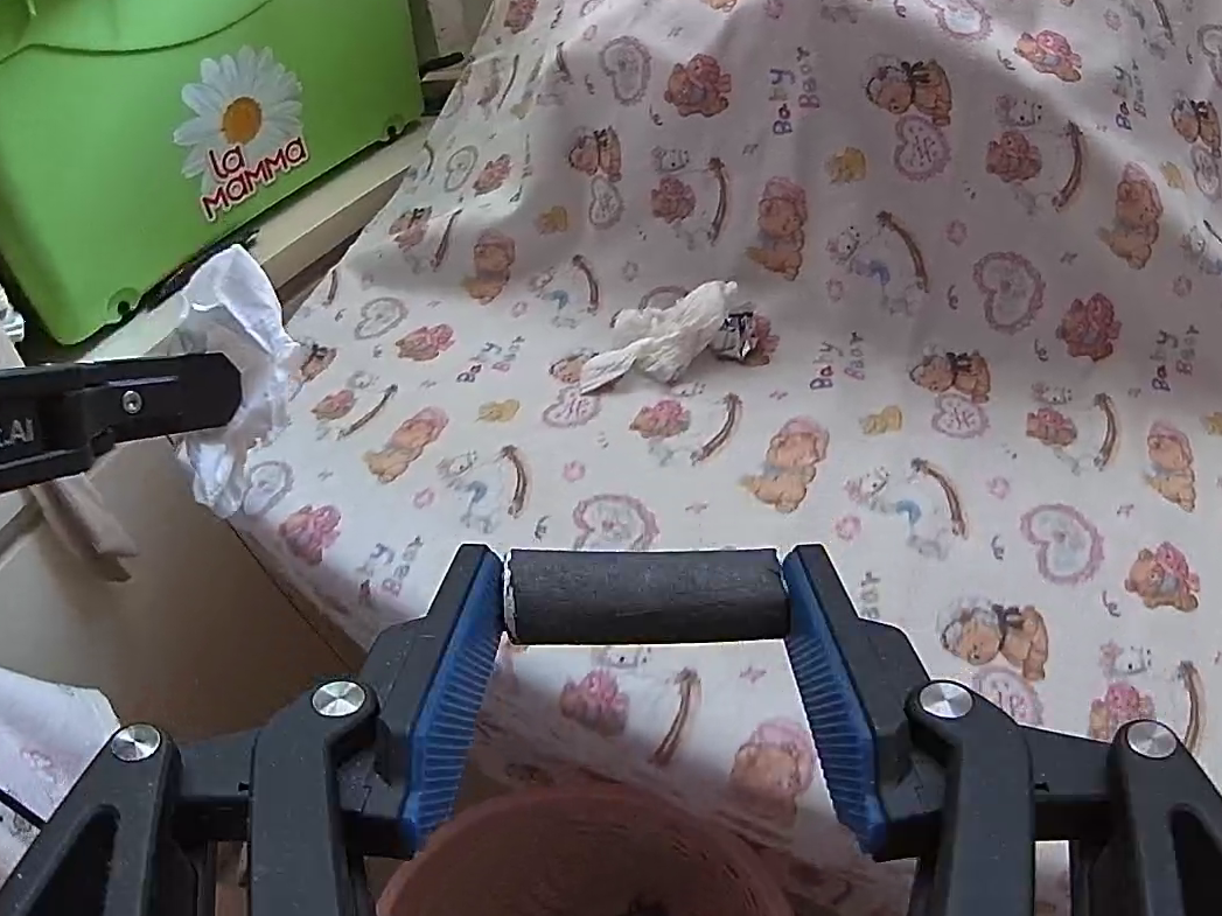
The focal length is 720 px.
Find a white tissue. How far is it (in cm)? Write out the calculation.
Location: (658, 341)
Opposite edges: (581, 369), (724, 320)
Size in pixels = √((724 - 581)² + (369 - 320)²) = 151 px
Real size ≈ 6.8 cm
Distance = focal length × real size / size in pixels = 720 × 6.8 / 151 = 32.4 cm
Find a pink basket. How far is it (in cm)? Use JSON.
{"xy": [523, 867], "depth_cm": 39.0}
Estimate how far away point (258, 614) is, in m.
0.50
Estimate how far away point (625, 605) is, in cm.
11.3
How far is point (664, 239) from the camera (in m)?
0.36
